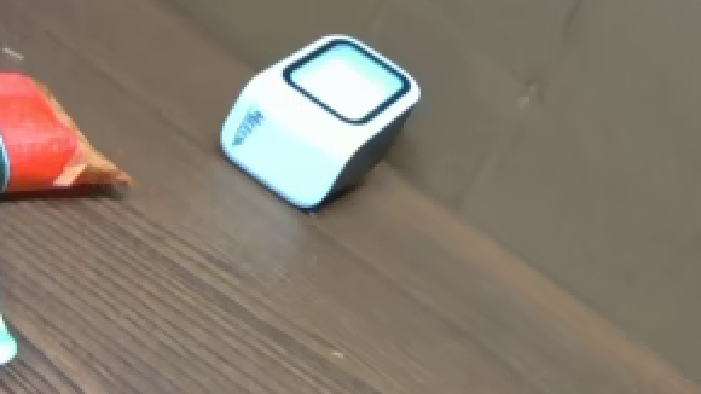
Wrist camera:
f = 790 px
Q1. Say the depth of pixel (25,296).
a. 20.2 cm
b. 37.5 cm
A1. b. 37.5 cm

Q2. Measure the straight-line distance from pixel (537,73) to pixel (356,44).
a. 9.1 cm
b. 14.9 cm
A2. b. 14.9 cm

Q3. Estimate the distance from the camera to pixel (634,155).
a. 126.3 cm
b. 87.3 cm
c. 60.3 cm
d. 41.7 cm
A3. c. 60.3 cm

Q4. Looking at this photo, what's the depth of pixel (547,238)?
a. 40.1 cm
b. 65.3 cm
A4. b. 65.3 cm

Q5. Compare pixel (656,117) with pixel (143,358): which one is closer to the camera?
a. pixel (143,358)
b. pixel (656,117)
A5. a. pixel (143,358)

Q6. Estimate how far from the lens pixel (356,44) is.
a. 87.7 cm
b. 124.9 cm
c. 177.7 cm
d. 61.6 cm
A6. d. 61.6 cm

Q7. How far away does pixel (537,73) sit from the point where this was shot?
a. 62.9 cm
b. 96.2 cm
A7. a. 62.9 cm

